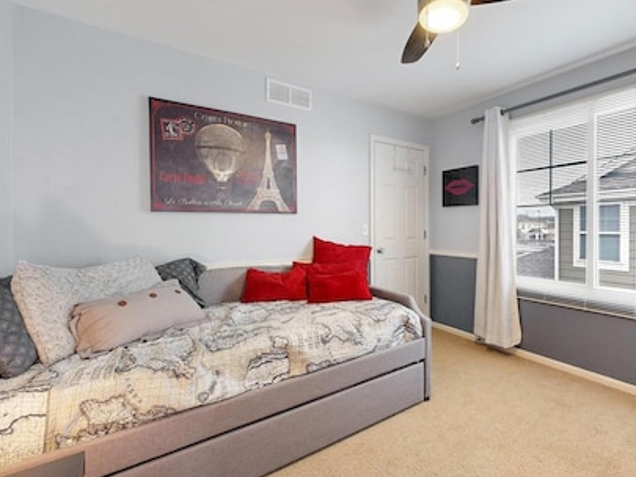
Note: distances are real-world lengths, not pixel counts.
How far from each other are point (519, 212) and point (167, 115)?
3.07 metres

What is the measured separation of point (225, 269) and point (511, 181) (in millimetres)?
2641

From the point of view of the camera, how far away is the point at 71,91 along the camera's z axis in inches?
97.9

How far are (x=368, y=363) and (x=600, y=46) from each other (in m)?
2.76

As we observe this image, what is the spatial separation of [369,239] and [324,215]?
579 mm

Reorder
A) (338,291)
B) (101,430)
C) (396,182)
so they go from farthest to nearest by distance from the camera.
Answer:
(396,182) > (338,291) > (101,430)

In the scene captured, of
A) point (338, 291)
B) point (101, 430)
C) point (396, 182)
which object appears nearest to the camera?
point (101, 430)

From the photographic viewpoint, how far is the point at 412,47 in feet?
5.96

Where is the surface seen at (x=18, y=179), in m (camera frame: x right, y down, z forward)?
(-1.72, -0.36, 2.42)

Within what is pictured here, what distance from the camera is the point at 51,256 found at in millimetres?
2489

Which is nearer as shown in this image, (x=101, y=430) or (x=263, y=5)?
(x=101, y=430)

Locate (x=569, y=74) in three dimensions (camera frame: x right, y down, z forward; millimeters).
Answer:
(2103, -1369, 2472)

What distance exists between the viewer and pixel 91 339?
1891mm

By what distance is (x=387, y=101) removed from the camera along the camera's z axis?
136 inches

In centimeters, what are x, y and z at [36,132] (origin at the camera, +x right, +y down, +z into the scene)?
(-164, -65, 243)

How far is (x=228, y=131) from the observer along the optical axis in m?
2.88

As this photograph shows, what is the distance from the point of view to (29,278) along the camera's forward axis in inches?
75.0

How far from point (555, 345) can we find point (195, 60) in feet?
12.2

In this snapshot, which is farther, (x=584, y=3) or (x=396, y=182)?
(x=396, y=182)

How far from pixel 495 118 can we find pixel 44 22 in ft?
11.0

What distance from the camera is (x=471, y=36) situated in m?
2.15

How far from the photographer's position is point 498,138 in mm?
2938

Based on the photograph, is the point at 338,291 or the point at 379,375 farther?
the point at 338,291
